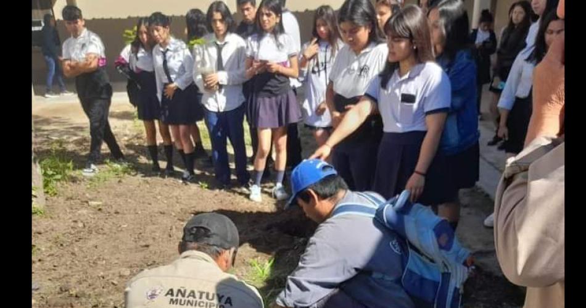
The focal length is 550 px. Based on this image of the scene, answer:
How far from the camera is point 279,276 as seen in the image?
12.3ft

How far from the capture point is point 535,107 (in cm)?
136

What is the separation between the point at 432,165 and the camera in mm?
3158

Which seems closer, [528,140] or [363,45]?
[528,140]

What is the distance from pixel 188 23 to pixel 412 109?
3.04 meters

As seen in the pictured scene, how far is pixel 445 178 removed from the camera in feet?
10.6

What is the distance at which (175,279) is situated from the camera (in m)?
1.94

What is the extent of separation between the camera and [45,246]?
174 inches

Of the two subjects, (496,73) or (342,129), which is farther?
(496,73)

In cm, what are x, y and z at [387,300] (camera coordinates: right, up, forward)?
(38, -59, 221)

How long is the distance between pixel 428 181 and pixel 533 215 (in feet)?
6.94

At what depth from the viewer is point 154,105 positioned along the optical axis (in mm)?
5879

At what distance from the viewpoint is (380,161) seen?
3348 millimetres

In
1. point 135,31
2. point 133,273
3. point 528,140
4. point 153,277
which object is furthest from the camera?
point 135,31

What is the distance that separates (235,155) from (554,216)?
4.55 metres

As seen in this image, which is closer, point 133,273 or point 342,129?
point 342,129

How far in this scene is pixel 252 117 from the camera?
5082 millimetres

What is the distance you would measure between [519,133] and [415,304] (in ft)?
6.80

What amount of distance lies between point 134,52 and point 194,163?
1468 mm

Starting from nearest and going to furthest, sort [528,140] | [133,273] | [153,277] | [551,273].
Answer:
[551,273] < [528,140] < [153,277] < [133,273]

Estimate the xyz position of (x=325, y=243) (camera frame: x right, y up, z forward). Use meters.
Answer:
(0.13, -0.35, 2.16)

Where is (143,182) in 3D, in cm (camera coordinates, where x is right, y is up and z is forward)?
(-161, -31, 597)

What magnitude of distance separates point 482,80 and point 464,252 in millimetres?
4796
